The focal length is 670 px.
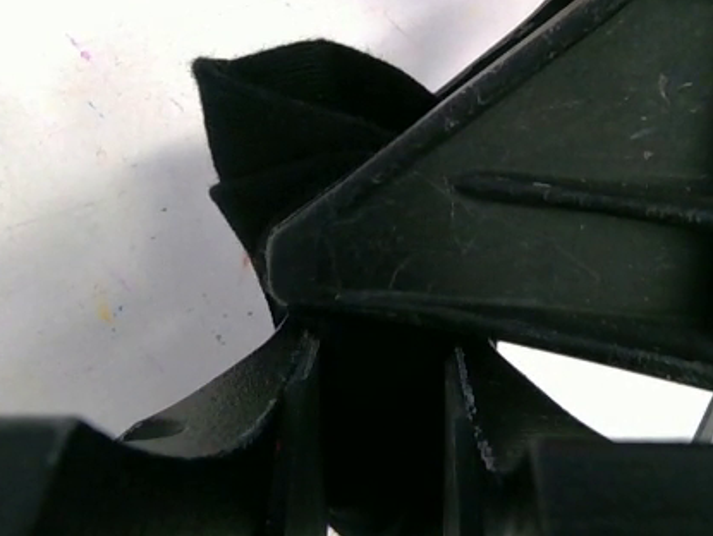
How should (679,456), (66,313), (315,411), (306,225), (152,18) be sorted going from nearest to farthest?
(679,456) → (315,411) → (306,225) → (66,313) → (152,18)

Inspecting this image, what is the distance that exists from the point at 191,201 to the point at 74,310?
4.7 cm

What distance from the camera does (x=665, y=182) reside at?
0.10m

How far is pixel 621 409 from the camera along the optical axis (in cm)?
35.3

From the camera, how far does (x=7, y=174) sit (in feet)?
0.60

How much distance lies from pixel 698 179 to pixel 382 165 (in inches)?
1.88

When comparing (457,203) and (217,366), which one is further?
(217,366)

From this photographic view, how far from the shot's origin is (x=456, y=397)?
3.53 inches

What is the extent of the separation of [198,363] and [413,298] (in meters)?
0.12

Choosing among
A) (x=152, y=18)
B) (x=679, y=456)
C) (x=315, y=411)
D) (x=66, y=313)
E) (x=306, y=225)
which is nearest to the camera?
(x=679, y=456)

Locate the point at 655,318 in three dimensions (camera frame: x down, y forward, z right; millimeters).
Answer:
(8, 100, 46)

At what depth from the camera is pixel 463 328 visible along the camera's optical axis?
10.5cm

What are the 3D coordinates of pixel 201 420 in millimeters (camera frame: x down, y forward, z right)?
(17, 80, -17)

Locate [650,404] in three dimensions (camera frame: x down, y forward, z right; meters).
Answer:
(0.078, 0.372, 0.167)

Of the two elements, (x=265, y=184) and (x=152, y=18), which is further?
(x=152, y=18)

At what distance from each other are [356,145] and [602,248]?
4.7 centimetres

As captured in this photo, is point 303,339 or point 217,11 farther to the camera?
point 217,11

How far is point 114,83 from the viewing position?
20.2 cm

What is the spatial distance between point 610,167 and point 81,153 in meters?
0.15

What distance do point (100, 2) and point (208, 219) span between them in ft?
0.23

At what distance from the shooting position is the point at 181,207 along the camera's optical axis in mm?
212

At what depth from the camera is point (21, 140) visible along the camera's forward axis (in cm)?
18.6

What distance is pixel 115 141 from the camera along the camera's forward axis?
0.20m
